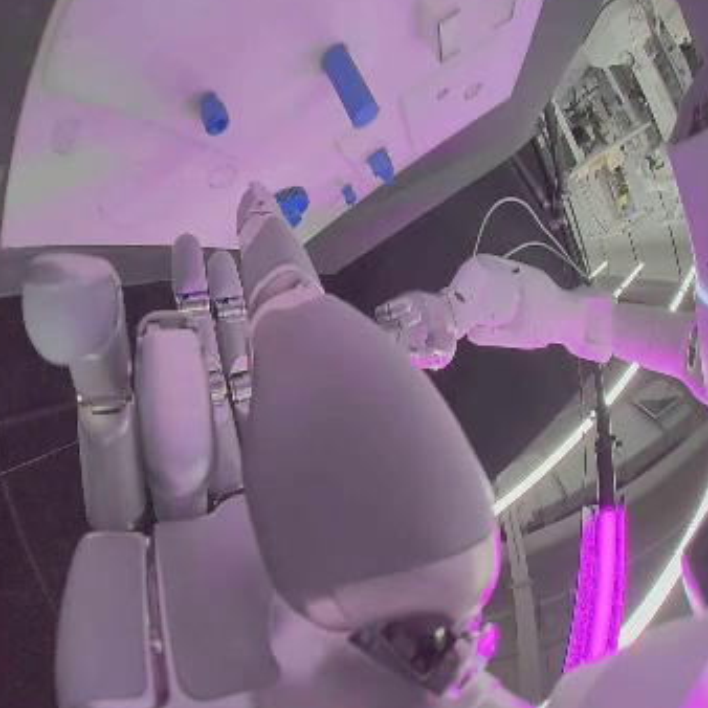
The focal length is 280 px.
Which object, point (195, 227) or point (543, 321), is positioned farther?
point (543, 321)

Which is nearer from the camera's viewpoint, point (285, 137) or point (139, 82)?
point (139, 82)

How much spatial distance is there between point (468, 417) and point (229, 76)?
125.0 centimetres

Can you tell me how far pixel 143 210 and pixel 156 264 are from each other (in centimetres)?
9.3

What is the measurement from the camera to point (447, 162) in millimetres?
449

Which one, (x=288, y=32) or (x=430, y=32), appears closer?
(x=288, y=32)

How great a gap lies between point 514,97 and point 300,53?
36.9cm

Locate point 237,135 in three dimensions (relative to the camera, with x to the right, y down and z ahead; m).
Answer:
(-0.076, -0.121, 0.158)

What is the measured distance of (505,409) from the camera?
3.795 ft

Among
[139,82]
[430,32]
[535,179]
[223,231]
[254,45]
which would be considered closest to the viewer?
[139,82]

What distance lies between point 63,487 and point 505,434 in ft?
5.083

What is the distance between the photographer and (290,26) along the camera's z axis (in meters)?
0.104

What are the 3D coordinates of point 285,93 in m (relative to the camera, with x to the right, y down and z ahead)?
(-0.039, -0.136, 0.147)

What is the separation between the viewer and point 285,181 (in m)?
0.248

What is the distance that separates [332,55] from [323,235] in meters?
0.357

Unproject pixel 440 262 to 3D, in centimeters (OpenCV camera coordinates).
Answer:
(25.8, -20.6, 79.5)

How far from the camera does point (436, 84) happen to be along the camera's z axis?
209 millimetres

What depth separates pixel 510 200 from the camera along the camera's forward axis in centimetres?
71.0

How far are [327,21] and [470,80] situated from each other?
0.189m

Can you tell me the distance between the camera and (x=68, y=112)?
6.5cm

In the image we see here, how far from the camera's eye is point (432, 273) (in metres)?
0.808

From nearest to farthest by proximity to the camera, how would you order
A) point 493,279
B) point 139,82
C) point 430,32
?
point 139,82 → point 430,32 → point 493,279

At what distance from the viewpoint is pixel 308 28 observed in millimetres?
111
